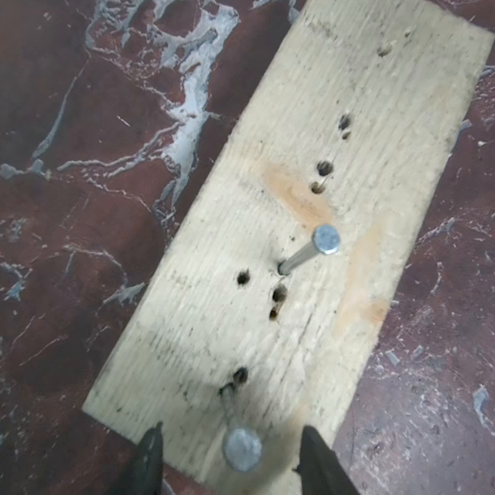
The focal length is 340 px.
The separation between the fingertips and the end nail at 242,450 measures 3cm.
